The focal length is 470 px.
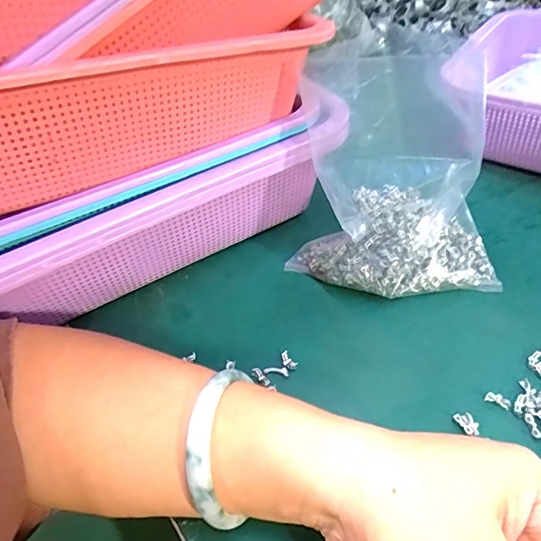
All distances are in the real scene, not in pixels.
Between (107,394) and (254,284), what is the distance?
0.500 feet

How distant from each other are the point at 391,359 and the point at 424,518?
14.3cm

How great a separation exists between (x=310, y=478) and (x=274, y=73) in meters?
0.226

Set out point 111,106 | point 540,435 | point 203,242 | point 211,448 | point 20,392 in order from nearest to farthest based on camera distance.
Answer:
point 211,448 < point 20,392 < point 540,435 < point 111,106 < point 203,242

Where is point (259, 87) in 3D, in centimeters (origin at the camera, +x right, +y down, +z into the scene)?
(-0.7, -11.3, 28.9)

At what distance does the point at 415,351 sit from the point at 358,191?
0.121m

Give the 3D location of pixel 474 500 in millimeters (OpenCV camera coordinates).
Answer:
(70, 79, 160)

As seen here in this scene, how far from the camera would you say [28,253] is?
25.4cm

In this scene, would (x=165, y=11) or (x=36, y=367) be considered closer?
(x=36, y=367)

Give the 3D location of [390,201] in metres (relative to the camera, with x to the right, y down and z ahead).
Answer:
(0.084, -0.048, 0.327)

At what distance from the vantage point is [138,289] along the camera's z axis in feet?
1.138

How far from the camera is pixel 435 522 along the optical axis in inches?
6.13

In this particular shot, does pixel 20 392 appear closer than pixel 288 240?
Yes

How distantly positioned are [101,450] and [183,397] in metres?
0.042

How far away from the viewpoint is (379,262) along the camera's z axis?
0.315 metres

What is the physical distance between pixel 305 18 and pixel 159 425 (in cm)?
26.5

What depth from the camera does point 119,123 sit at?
294 millimetres

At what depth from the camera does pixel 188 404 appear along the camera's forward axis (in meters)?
0.210

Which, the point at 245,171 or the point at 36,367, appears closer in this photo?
the point at 36,367

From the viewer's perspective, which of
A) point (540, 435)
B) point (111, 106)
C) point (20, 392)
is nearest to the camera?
point (20, 392)

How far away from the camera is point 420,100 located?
0.336 metres

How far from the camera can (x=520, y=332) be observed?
0.300 meters

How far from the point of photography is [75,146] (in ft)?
0.960
